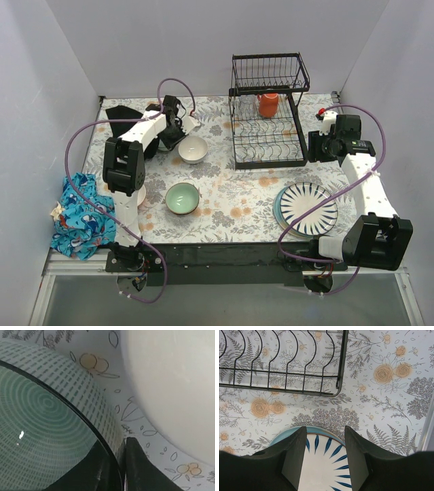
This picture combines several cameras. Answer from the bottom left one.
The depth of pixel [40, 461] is 17 cm.
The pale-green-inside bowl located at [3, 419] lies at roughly 17 cm from the camera.
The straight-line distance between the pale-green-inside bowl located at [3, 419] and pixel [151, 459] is 11 cm.
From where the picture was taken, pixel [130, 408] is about 19 cm away.
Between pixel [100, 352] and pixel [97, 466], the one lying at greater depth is pixel [100, 352].
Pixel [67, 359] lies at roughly 12 cm from the camera.
